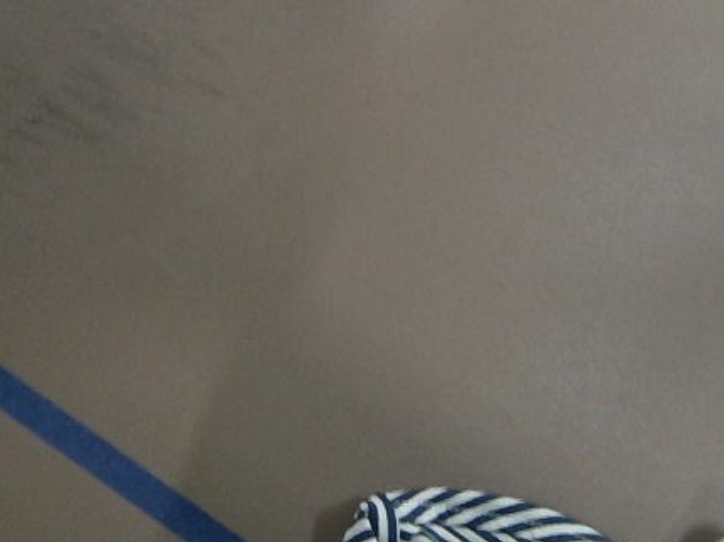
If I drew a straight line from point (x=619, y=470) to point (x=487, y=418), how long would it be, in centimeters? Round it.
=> 6 centimeters
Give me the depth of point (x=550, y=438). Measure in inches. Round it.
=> 11 inches
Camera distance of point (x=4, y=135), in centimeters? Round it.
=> 26 centimeters
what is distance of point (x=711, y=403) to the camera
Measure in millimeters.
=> 316 millimeters
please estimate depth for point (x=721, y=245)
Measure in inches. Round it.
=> 13 inches
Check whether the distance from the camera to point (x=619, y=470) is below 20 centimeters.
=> nope
